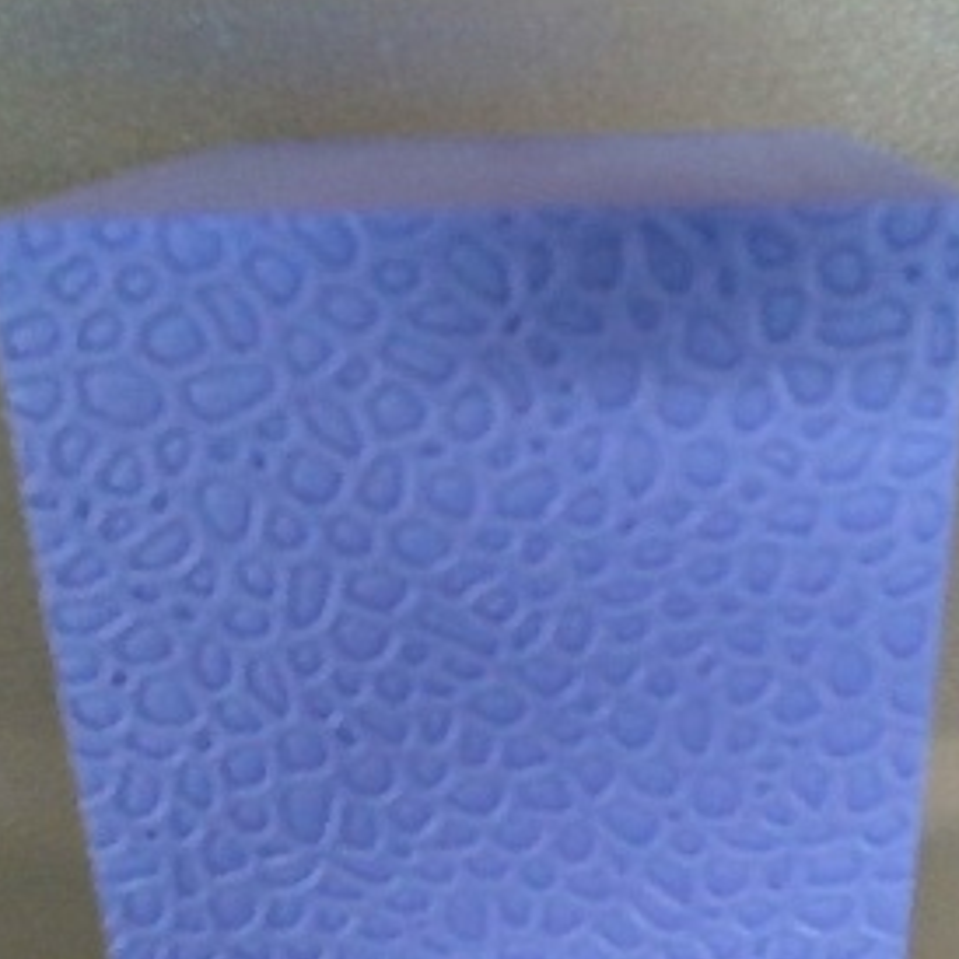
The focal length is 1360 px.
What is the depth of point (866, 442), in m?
0.08
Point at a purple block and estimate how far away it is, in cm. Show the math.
Location: (491, 488)
Opposite edges: (40, 574), (943, 574)
Apparent size = 943 - 40 = 903 px
Physical size ~ 5.8 cm
Distance from the camera = focal length * physical size / apparent size = 1360 * 5.8 / 903 = 8.7 cm
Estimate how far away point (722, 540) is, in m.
0.08
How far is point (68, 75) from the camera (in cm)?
13.4
